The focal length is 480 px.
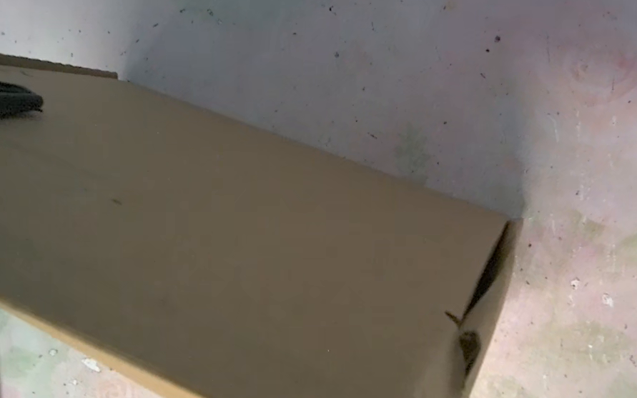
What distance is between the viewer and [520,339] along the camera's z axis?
251 millimetres

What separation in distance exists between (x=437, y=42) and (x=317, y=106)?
82 millimetres

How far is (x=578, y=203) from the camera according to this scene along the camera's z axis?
23.9 cm

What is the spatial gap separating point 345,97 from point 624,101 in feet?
0.513

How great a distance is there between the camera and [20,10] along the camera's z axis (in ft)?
1.331

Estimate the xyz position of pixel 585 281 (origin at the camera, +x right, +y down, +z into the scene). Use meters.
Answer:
(0.143, 0.041, 0.237)

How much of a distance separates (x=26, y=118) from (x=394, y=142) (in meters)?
0.172

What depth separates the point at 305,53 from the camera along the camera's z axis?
307mm

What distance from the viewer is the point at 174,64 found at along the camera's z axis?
1.141ft

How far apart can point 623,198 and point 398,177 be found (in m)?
0.122

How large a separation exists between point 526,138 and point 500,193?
0.032 metres

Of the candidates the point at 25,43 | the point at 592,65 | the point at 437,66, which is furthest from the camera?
the point at 25,43

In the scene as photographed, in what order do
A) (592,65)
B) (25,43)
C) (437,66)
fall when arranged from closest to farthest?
(592,65)
(437,66)
(25,43)

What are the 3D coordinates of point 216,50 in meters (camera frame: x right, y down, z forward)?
(-0.063, -0.090, 0.334)

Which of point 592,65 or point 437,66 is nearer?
point 592,65

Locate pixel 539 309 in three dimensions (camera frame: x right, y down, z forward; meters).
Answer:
(0.121, 0.057, 0.247)

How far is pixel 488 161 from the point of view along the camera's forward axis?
0.259 metres

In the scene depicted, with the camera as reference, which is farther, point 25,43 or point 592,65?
point 25,43

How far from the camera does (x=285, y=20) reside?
1.027ft

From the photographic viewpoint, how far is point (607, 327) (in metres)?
0.232

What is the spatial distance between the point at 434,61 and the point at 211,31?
152 mm

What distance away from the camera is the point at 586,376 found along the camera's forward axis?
0.237 meters
